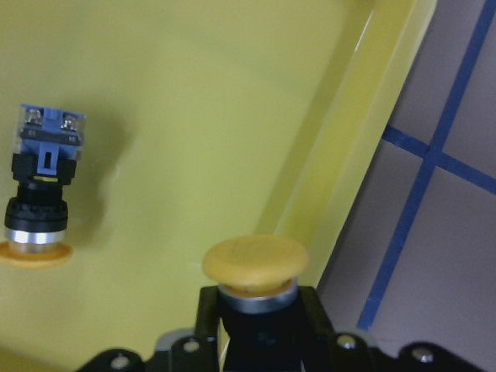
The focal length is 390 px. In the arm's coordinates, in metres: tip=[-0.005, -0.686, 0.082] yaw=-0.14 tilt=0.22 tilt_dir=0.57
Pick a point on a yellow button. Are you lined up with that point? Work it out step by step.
Yellow button: pixel (253, 264)
Going straight down, the gripper lands at: (257, 310)
Error right in the picture ~ -0.004 m
Error up in the picture ~ 0.022 m
Picture right, in the arm's axes = (cos(yaw), sin(yaw)) = (cos(-0.14), sin(-0.14)) = (0.990, -0.140)
Picture up, in the arm's axes = (-sin(yaw), cos(yaw)) = (0.140, 0.990)
Move = error right * picture right + error up * picture up = -0.004 * (0.990, -0.140) + 0.022 * (0.140, 0.990) = (-0.001, 0.022) m
Target = tip + move = (-0.005, -0.686) + (-0.001, 0.022) = (-0.006, -0.664) m
Distance to move = sqrt((-0.001)**2 + 0.022**2) = 0.022 m
Lined up (within 0.02 m)? 0.022 >= 0.02, so no
